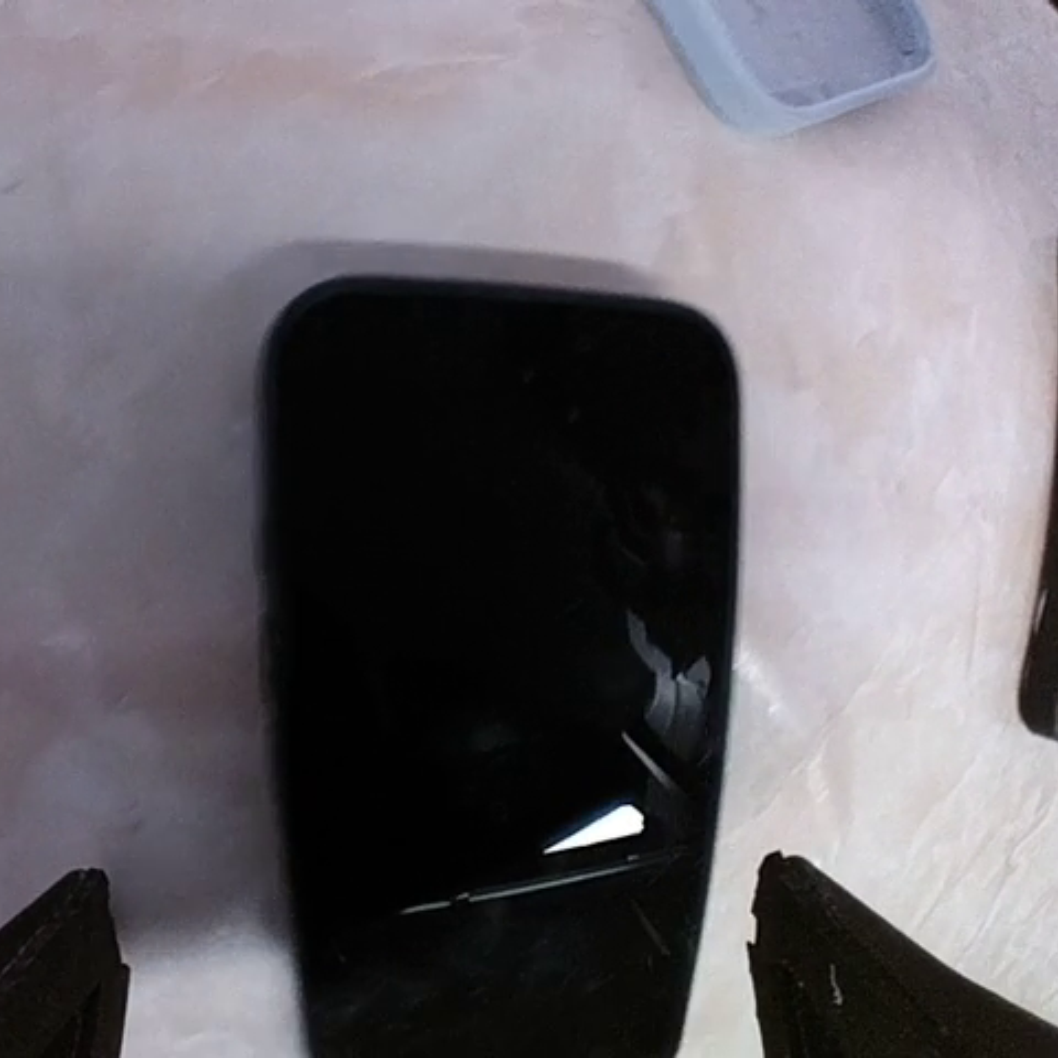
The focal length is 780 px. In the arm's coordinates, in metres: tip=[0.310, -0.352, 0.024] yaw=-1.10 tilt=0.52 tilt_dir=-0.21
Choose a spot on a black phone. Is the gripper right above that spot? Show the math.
Black phone: pixel (499, 468)
Where the gripper would land: (407, 878)
Offset right in the image ≈ 0.014 m
Offset up in the image ≈ 0.058 m
Image right, in the arm's axes = (cos(yaw), sin(yaw)) = (cos(-1.10), sin(-1.10)) = (0.454, -0.891)
Image up, in the arm's axes = (-sin(yaw), cos(yaw)) = (0.891, 0.454)
Move = offset right × image right + offset up × image up = 0.014 × (0.454, -0.891) + 0.058 × (0.891, 0.454) = (0.058, 0.014) m
New position = tip + move = (0.310, -0.352) + (0.058, 0.014) = (0.368, -0.338) m
Distance to move = √(0.058² + 0.014²) = 0.060 m
Lined up (within 0.02 m)? 0.060 ≥ 0.02, so no
